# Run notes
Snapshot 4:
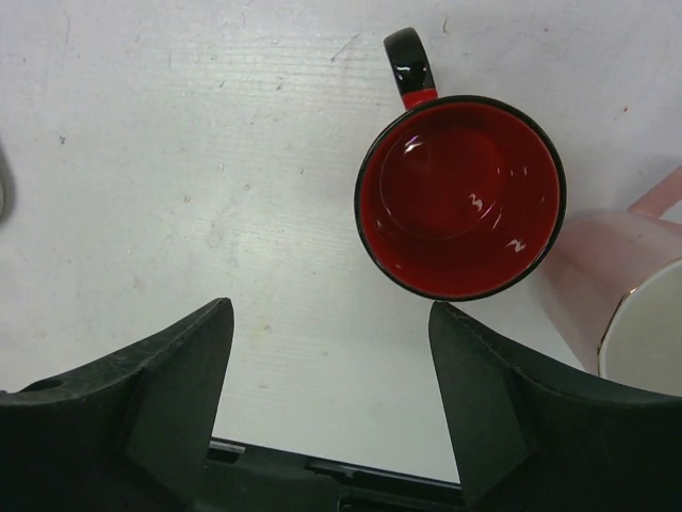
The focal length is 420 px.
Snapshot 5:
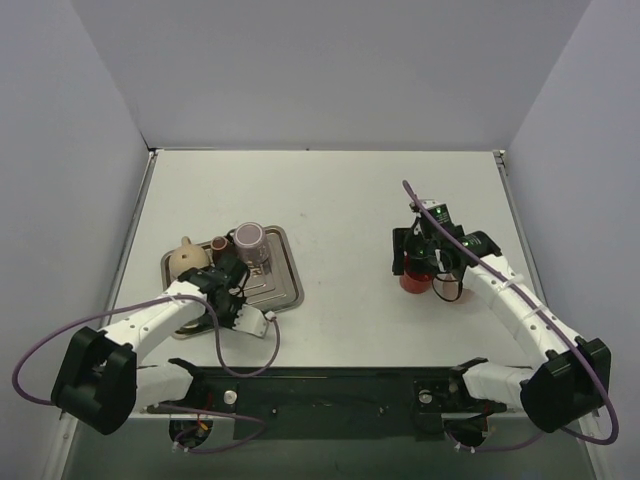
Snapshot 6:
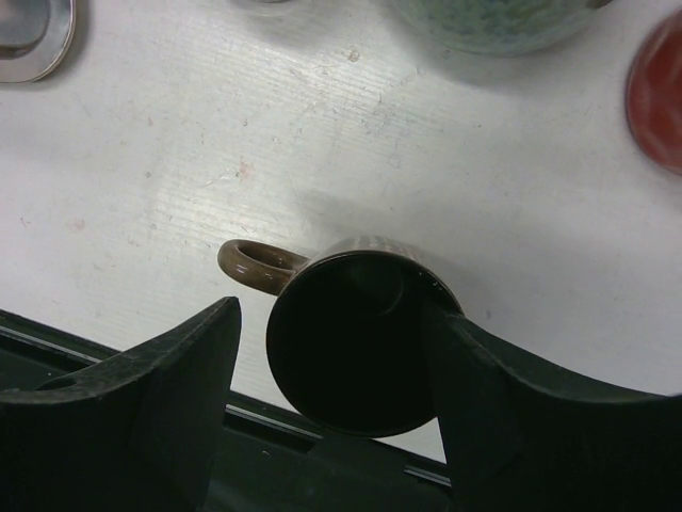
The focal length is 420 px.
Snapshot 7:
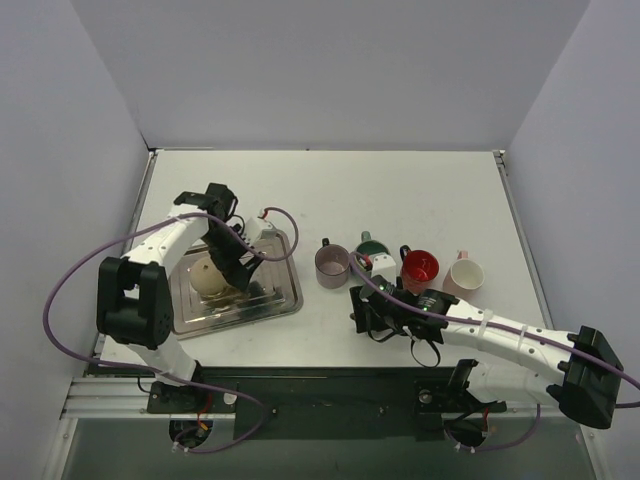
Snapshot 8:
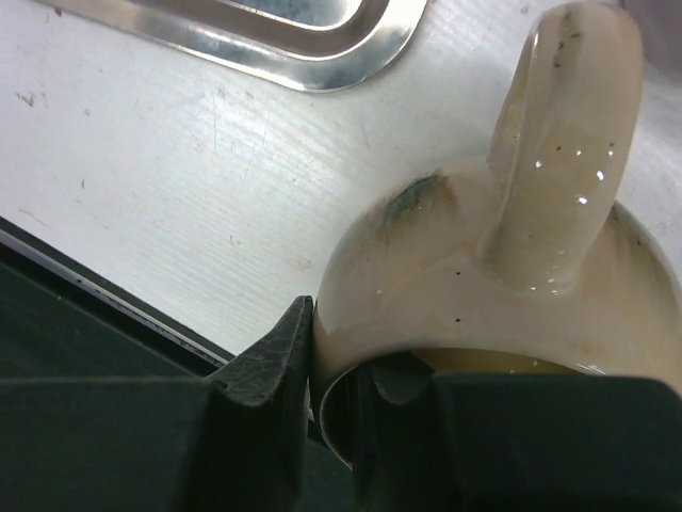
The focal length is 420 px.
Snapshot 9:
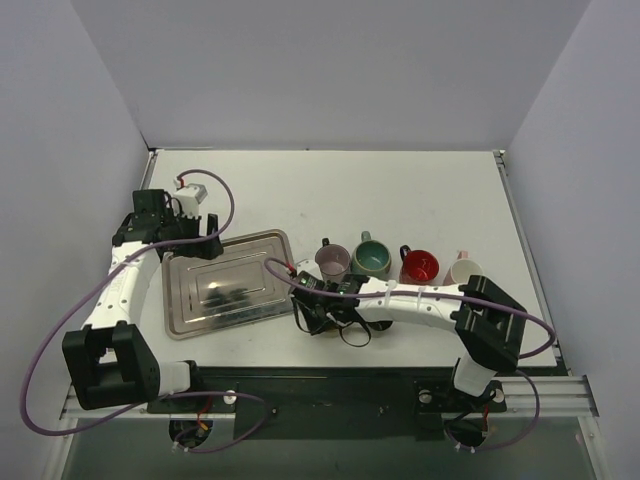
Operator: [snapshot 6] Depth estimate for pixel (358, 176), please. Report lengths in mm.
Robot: 210mm
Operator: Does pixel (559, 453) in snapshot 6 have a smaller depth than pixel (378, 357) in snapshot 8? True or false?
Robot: True
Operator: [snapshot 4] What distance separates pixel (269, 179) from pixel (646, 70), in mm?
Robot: 224mm
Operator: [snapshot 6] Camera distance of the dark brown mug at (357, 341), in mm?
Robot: 192mm
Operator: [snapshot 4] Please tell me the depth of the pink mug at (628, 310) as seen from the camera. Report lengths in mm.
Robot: 156mm
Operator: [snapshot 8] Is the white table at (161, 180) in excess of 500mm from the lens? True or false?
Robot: False
